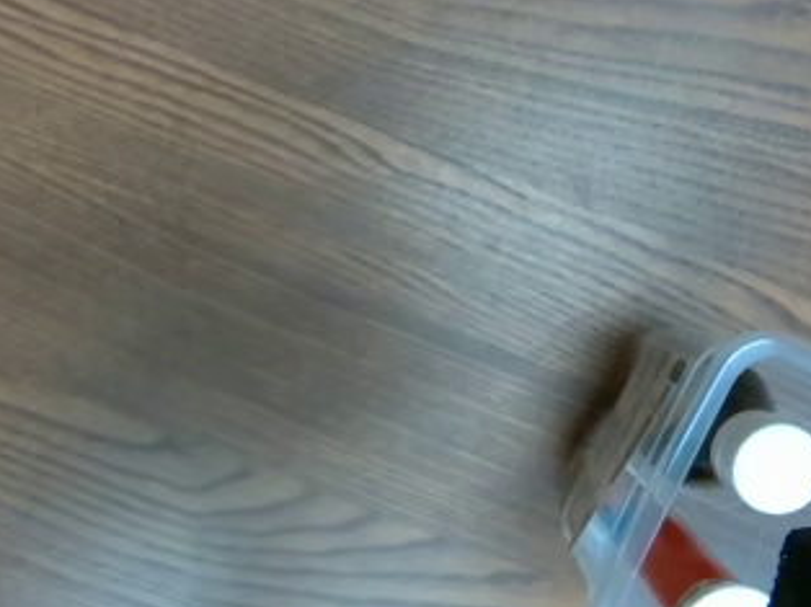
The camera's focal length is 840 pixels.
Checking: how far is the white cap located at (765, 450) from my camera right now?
About 10.4 inches.

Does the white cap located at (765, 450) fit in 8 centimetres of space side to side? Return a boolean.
True

